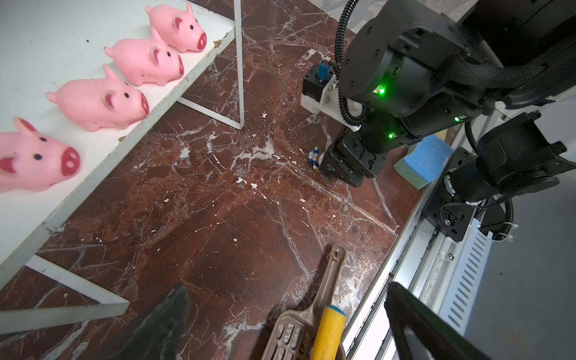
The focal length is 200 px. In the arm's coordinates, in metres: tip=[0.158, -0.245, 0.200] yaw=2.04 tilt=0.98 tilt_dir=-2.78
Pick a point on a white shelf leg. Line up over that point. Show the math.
White shelf leg: pixel (69, 314)
Going straight down, the gripper lands at: (260, 298)
Gap right in the picture ≈ -0.153 m
Gap up in the picture ≈ -0.009 m
Picture right, in the arm's axes = (cos(yaw), sin(yaw)) = (cos(2.04), sin(2.04)) = (-0.452, 0.892)
Picture up, in the arm's axes = (-sin(yaw), cos(yaw)) = (-0.892, -0.452)
Move = gap right × picture right + gap up × picture up = -0.153 × (-0.452, 0.892) + (-0.009) × (-0.892, -0.452) = (0.077, -0.132) m
New position = tip + move = (0.158, -0.245) + (0.077, -0.132) = (0.235, -0.377) m
Length of the move = √(0.077² + (-0.132)²) = 0.153 m
Already lined up (within 0.02 m)? 0.153 ≥ 0.02, so no
